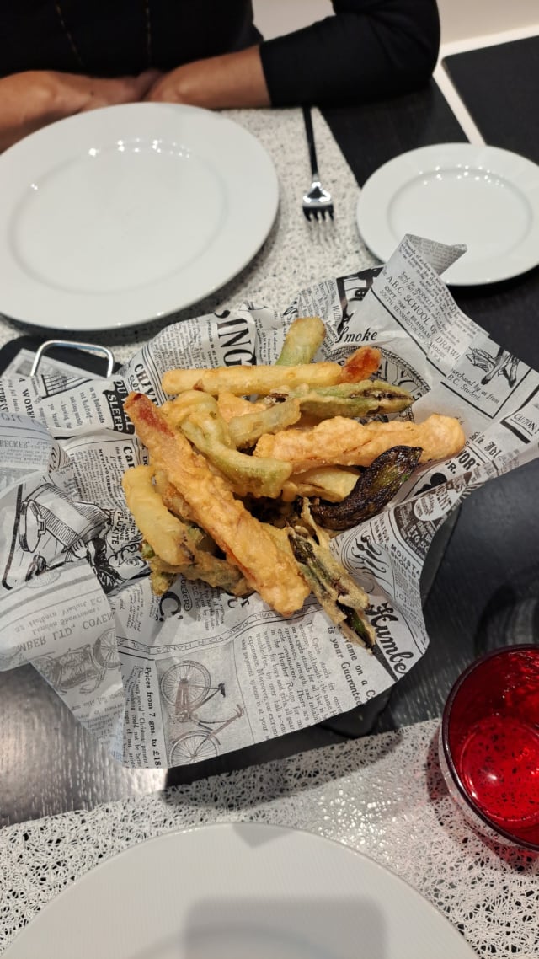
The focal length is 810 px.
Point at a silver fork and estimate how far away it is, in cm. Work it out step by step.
Position in the image: (317, 191)
Endpoints: (306, 106), (319, 219)
Size in the image = sqrt((319 - 306)^2 + (219 - 106)^2) = 114 px
Physical size ≈ 12.2 cm
Distance from the camera = focal length * physical size / size in the image = 810 * 12.2 / 114 = 86.7 cm
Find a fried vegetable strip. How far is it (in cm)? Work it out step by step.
Position in the image: (219, 510)
Endpoints: (129, 397), (299, 608)
Size in the image = sqrt((299 - 129)^2 + (608 - 397)^2) = 271 px
Physical size ≈ 17.9 cm
Distance from the camera = focal length * physical size / size in the image = 810 * 17.9 / 271 = 53.5 cm
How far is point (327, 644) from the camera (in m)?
0.547
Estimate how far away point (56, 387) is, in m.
0.623
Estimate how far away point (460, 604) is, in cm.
63.0
